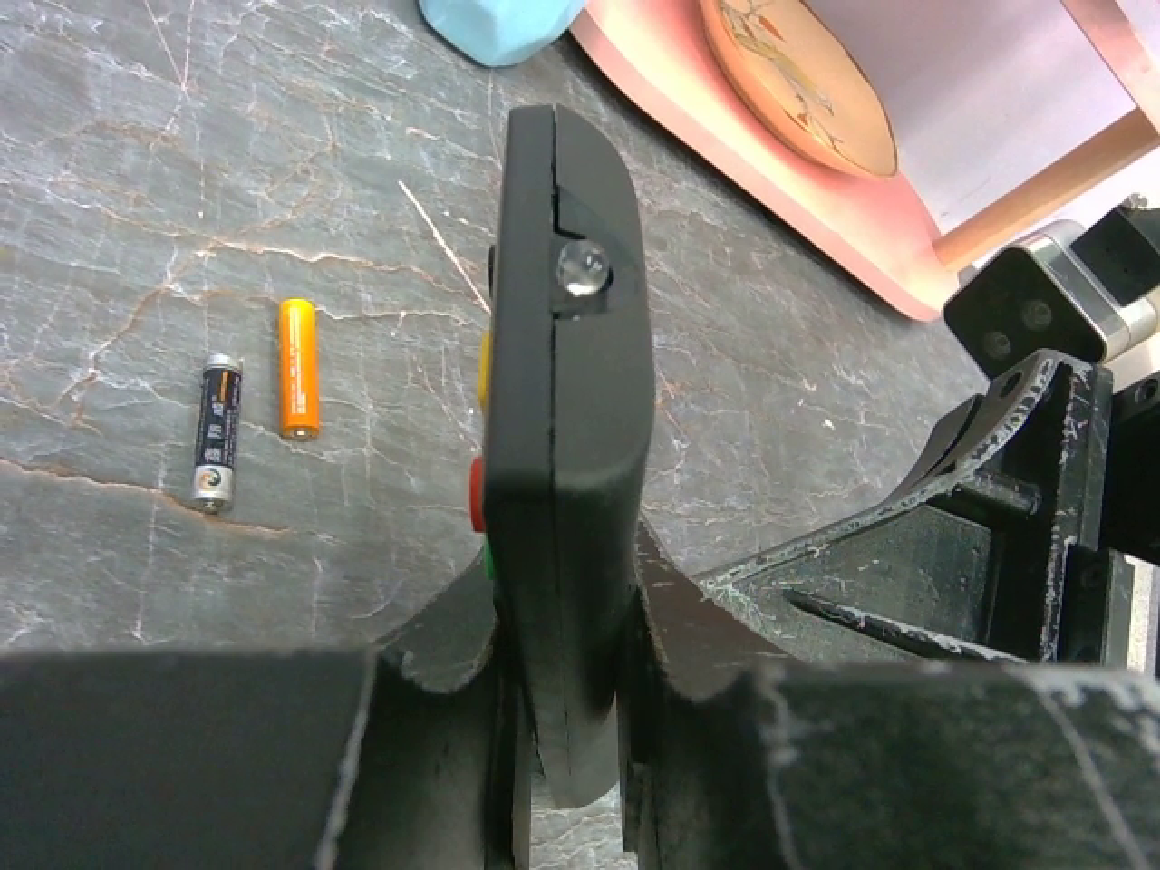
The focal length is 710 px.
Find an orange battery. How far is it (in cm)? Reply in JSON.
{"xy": [296, 312], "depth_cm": 20.9}
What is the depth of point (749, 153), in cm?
41.7
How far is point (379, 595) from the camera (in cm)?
19.8
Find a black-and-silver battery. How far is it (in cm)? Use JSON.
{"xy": [214, 457], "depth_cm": 17.8}
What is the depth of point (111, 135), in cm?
20.8
